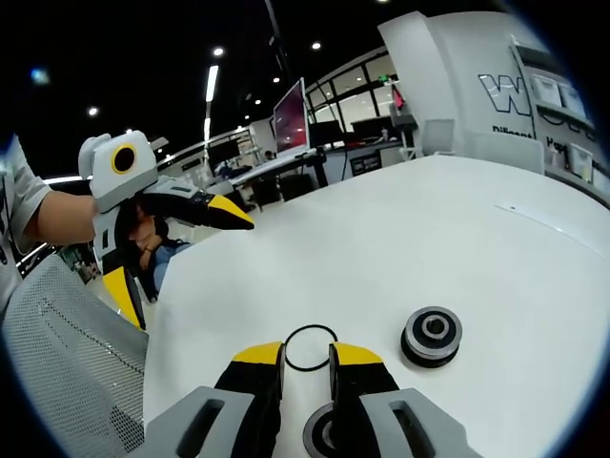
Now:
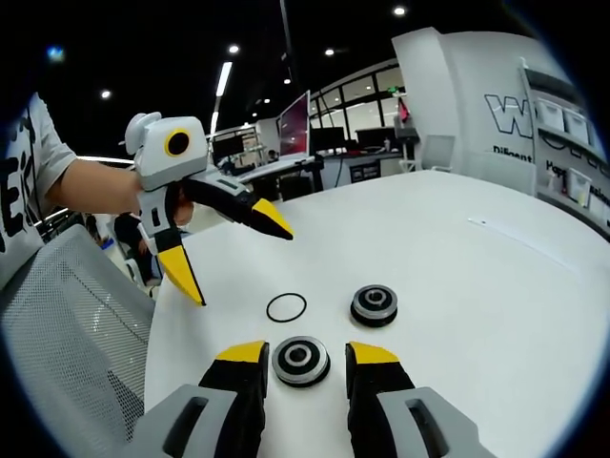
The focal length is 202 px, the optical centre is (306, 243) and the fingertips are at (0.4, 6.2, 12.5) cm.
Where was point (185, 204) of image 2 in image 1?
[145, 220]
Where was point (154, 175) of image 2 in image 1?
[106, 195]
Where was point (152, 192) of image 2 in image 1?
[107, 213]
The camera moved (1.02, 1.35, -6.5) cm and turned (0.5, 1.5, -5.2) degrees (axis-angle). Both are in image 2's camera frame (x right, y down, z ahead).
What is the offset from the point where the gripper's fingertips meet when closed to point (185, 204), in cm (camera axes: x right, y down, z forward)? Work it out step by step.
In image 1: (145, 220)
Lens distortion: too large to triangulate
Depth ≈ 19.9 cm
Right of the camera ≈ -13.9 cm
Down from the camera ≈ -4.5 cm
Offset = (right, down, depth) - fingertips = (-13.9, -4.5, 19.9) - (0.4, 6.2, 12.5) = (-14.3, -10.7, 7.4) cm
Between the fingers? no
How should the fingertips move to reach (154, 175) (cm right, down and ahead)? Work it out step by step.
In image 1: (106, 195)
Lens distortion: too large to triangulate
Depth ≈ 14.0 cm
Right of the camera ≈ -14.0 cm
Down from the camera ≈ -6.3 cm
Offset = (right, down, depth) - fingertips = (-14.0, -6.3, 14.0) - (0.4, 6.2, 12.5) = (-14.4, -12.5, 1.5) cm
Between the fingers? no
